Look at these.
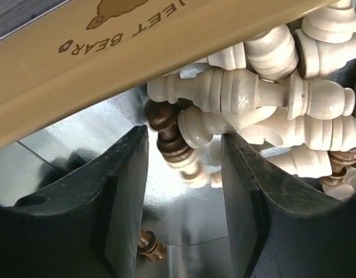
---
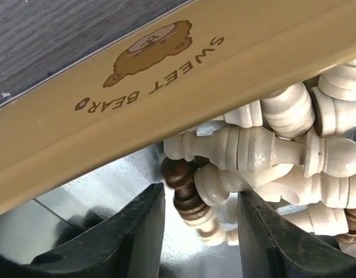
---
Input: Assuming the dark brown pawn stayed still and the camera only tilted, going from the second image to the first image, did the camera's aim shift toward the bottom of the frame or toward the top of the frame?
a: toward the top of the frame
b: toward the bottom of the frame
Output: b
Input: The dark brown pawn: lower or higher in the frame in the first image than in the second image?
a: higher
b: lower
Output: a
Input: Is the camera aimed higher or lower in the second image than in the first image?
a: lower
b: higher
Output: b
